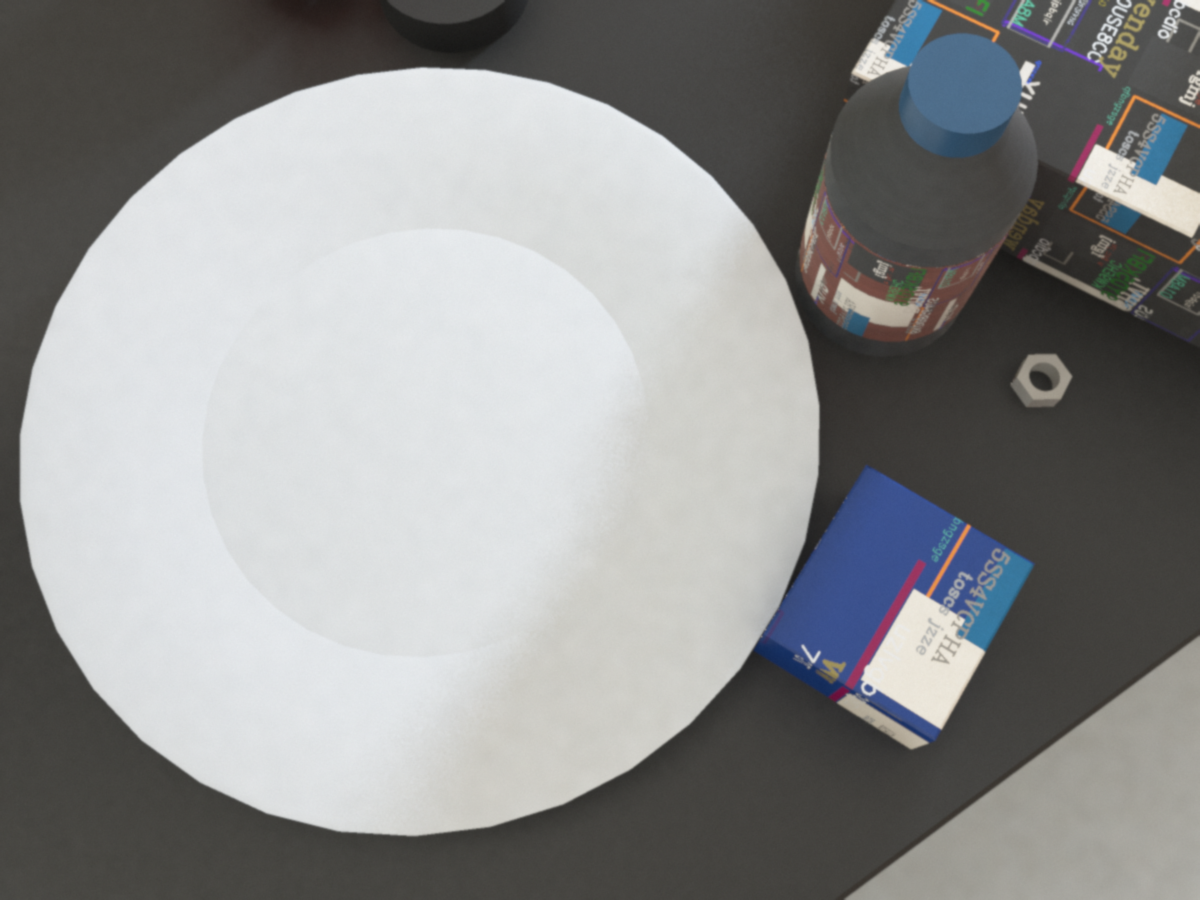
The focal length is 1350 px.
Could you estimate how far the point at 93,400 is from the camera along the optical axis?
0.46 metres

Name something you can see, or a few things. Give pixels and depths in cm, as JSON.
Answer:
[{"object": "nut", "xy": [1048, 368], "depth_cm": 46.4}, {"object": "bottle", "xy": [916, 197], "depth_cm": 37.8}]

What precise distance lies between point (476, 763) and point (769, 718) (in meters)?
0.10

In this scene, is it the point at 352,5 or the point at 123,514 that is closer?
the point at 123,514

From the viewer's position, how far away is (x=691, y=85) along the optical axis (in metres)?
0.50

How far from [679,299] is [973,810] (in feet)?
2.36

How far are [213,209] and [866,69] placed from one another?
0.23m

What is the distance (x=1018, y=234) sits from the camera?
46.7cm

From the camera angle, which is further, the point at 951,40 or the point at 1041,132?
the point at 1041,132

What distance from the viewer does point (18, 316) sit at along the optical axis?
483 millimetres

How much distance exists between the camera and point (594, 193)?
478mm

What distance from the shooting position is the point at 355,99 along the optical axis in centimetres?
48.5

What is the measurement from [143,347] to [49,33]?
14.3 centimetres

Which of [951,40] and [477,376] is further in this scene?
[477,376]

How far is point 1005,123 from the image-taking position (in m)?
0.36

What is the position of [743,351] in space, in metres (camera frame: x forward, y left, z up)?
(0.458, -0.049, 0.033)

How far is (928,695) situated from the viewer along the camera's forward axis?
40.2 cm

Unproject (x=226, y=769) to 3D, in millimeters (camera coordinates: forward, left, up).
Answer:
(419, 116, -99)
